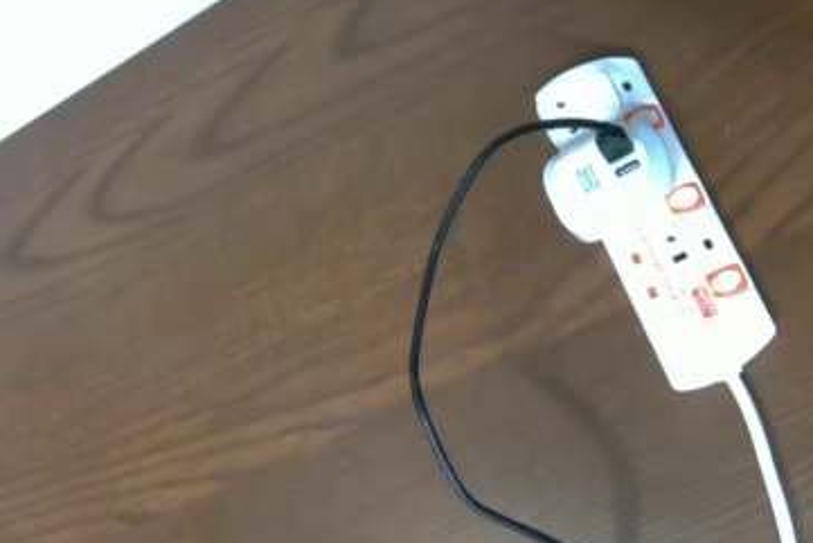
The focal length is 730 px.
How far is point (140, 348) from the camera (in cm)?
55.0
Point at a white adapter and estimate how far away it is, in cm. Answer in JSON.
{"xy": [629, 197], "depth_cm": 40.0}
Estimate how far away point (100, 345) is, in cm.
56.1
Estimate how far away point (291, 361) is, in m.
0.512
